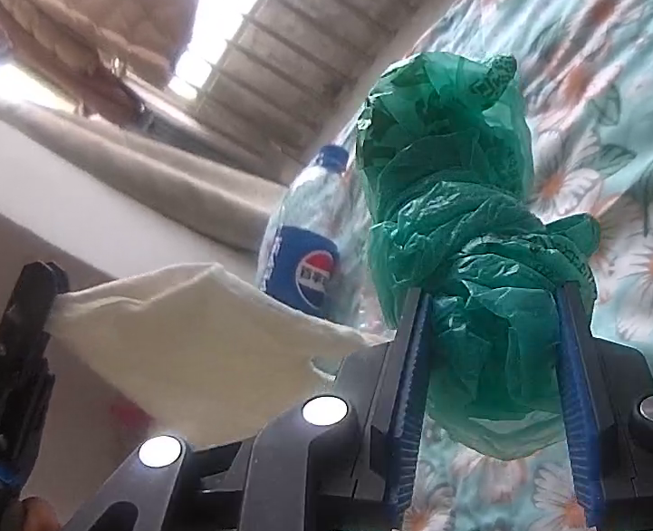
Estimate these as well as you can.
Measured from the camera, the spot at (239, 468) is 7.9 centimetres away.
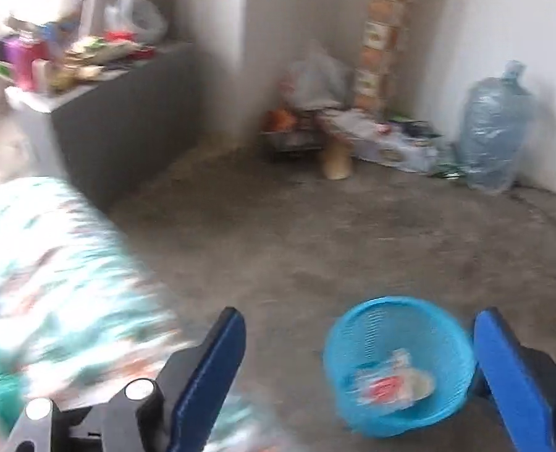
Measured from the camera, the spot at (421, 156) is 128.0 centimetres away.
